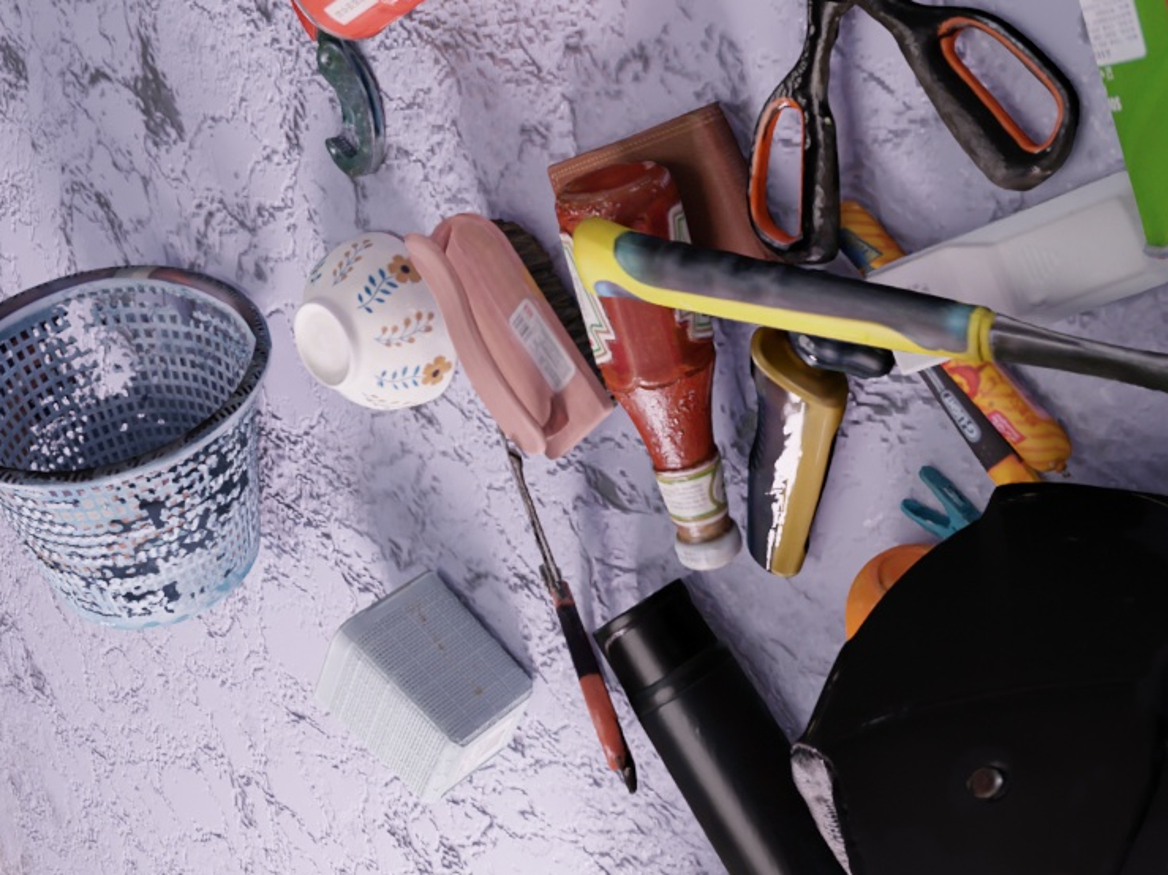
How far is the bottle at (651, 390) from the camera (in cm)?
70.7
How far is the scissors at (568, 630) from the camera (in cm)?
82.5
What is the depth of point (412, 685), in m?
0.911
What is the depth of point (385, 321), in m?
0.866
